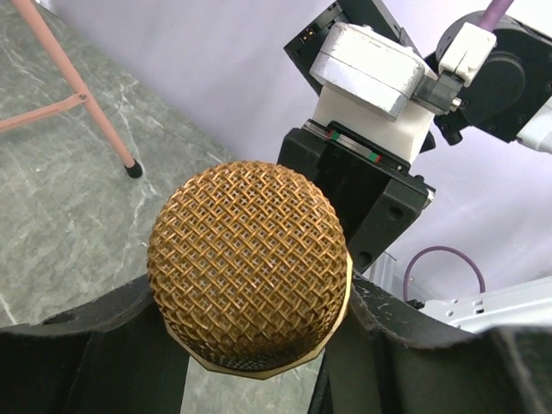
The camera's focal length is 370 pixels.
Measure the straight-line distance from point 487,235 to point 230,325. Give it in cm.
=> 66.5 cm.
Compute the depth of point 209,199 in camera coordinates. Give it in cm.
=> 8.8 cm.
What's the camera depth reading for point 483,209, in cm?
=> 60.9 cm.
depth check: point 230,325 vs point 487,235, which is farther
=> Point 487,235.
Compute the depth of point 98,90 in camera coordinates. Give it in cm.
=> 57.9 cm.
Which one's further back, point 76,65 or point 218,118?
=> Point 218,118.
